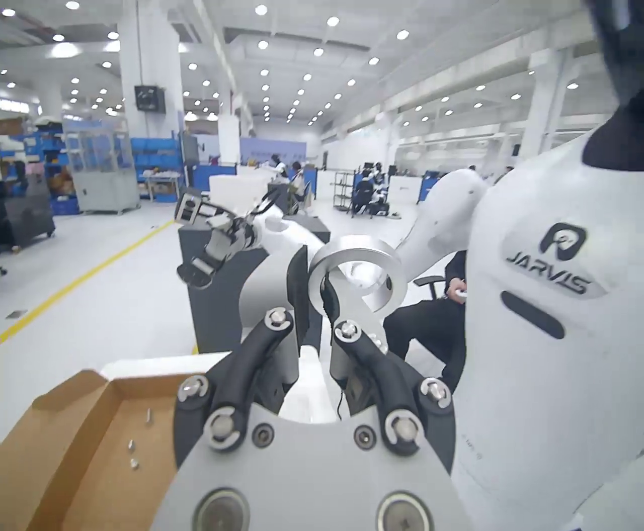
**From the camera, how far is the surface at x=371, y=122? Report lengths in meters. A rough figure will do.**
Looks like 6.74 m.

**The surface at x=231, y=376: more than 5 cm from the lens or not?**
yes

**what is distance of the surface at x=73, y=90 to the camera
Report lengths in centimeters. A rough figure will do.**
About 499 cm.

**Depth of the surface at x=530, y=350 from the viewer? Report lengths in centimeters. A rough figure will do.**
Looks like 22 cm.

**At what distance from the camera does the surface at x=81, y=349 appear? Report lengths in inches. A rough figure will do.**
Around 63 in.

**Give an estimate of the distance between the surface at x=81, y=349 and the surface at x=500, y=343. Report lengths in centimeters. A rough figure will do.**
234 cm

